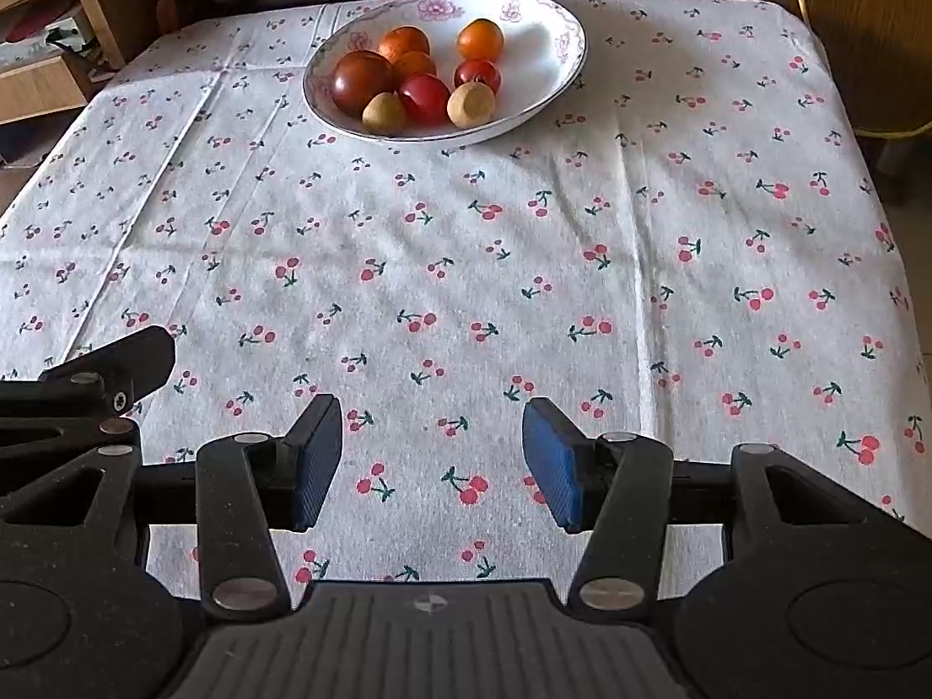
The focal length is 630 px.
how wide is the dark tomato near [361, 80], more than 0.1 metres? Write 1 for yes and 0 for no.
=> 0
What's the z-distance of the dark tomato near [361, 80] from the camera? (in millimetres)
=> 369 millimetres
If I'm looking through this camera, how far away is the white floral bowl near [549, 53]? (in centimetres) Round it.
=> 40 centimetres
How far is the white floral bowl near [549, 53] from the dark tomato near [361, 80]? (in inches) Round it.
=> 5 inches
